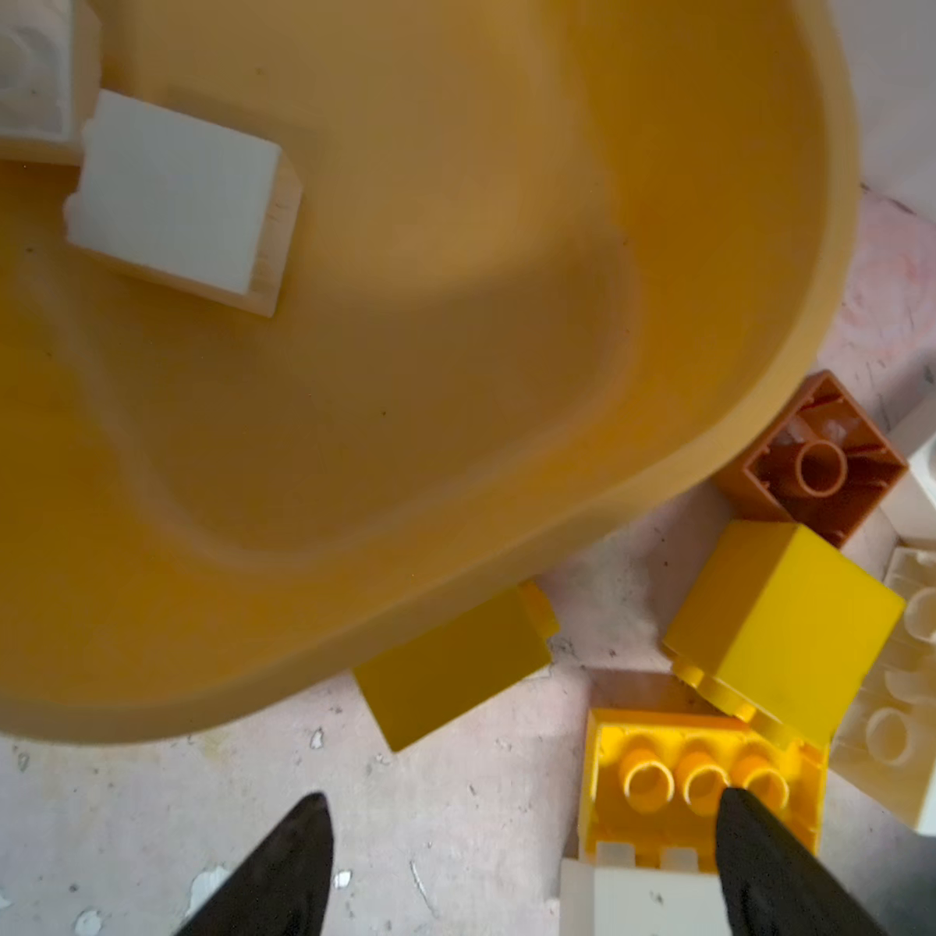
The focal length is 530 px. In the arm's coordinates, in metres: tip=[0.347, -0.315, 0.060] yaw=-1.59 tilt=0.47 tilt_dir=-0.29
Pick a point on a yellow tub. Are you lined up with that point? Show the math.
Yellow tub: at (139, 501)
Where the gripper would land: (494, 704)
Gap right in the image ≈ -0.085 m
Gap up in the image ≈ 0.051 m
Image right, in the arm's axes = (cos(yaw), sin(yaw)) = (cos(-1.59), sin(-1.59)) = (-0.019, -1.000)
Image up, in the arm's axes = (-sin(yaw), cos(yaw)) = (1.000, -0.019)
Move = gap right * image right + gap up * image up = -0.085 * (-0.019, -1.000) + 0.051 * (1.000, -0.019) = (0.053, 0.084) m
Goal = tip + move = (0.347, -0.315) + (0.053, 0.084) = (0.400, -0.231) m
Length of the move = sqrt(0.053^2 + 0.084^2) = 0.099 m
Lined up (within 0.02 m)? 0.099 >= 0.02, so no
